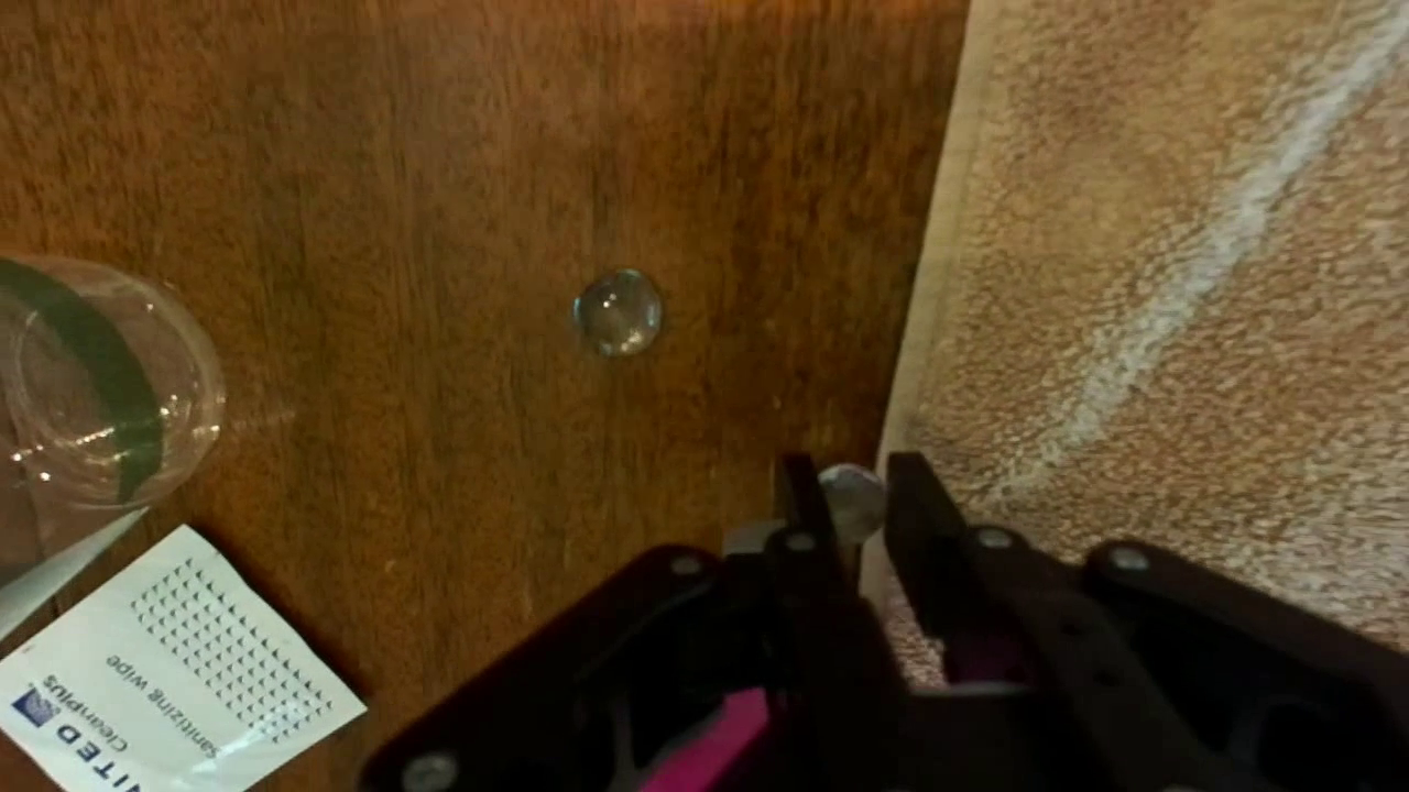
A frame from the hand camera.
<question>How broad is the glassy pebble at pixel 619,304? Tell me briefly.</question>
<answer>About 19mm.</answer>
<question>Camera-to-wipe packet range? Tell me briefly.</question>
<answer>About 205mm from the camera.</answer>
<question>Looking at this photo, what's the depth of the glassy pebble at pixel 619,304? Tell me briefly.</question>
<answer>It's roughly 180mm from the lens.</answer>
